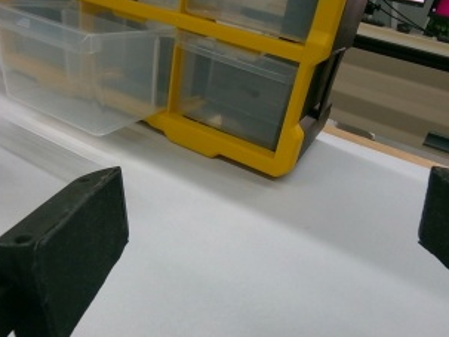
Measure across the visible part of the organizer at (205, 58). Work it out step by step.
True span: about 29.4 cm
Edge pixels: (5, 78), (332, 78)
Apparent span = 332 - 5 = 327 px
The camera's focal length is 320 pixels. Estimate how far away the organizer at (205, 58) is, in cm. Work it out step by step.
Distance from the camera = focal length * true span / apparent span = 320 * 29.4 / 327 = 28.8 cm
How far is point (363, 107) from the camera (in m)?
1.34
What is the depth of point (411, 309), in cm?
19.4
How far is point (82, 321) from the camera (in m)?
0.15
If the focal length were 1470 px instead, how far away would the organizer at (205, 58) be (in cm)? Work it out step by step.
Distance from the camera = focal length * true span / apparent span = 1470 * 29.4 / 327 = 132.2 cm
